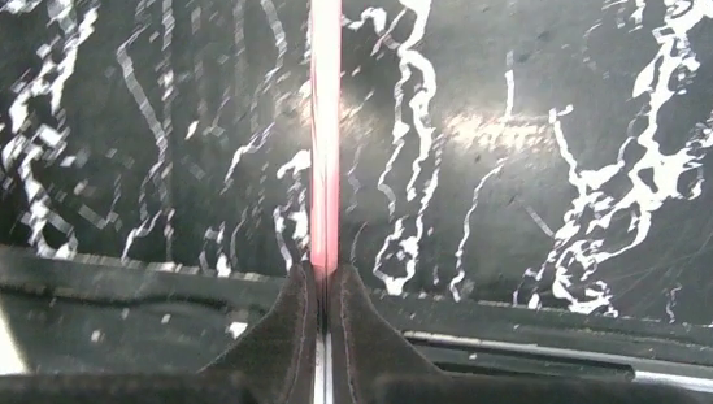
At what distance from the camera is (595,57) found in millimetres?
288

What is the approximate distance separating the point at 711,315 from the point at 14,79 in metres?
0.426

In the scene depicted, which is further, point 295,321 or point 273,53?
point 273,53

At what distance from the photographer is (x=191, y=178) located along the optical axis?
0.319 metres

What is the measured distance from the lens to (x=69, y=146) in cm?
31.3

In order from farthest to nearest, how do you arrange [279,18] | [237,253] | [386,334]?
[237,253] → [279,18] → [386,334]

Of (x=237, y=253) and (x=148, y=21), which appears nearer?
(x=148, y=21)

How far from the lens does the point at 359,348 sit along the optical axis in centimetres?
8.9

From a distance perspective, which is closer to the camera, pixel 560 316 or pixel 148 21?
pixel 148 21

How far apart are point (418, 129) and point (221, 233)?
13.1 centimetres

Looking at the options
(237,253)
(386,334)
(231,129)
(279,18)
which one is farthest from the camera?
(237,253)

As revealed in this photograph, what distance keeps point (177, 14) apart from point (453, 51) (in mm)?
143

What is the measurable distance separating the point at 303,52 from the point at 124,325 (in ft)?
0.708

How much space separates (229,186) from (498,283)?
0.169 m

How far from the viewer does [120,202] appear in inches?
12.84

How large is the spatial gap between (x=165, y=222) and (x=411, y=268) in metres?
0.149

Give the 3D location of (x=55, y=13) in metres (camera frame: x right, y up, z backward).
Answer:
(-0.157, 0.098, -0.285)

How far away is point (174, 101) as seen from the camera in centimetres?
30.2

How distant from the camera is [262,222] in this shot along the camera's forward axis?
32.9 cm

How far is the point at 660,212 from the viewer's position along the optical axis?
1.047ft

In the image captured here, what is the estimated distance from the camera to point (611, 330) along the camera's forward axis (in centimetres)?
35.1

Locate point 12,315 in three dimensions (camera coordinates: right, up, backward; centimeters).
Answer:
(-23.1, -7.6, -36.5)

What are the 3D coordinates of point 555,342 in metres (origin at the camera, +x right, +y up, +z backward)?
(0.125, -0.088, -0.357)
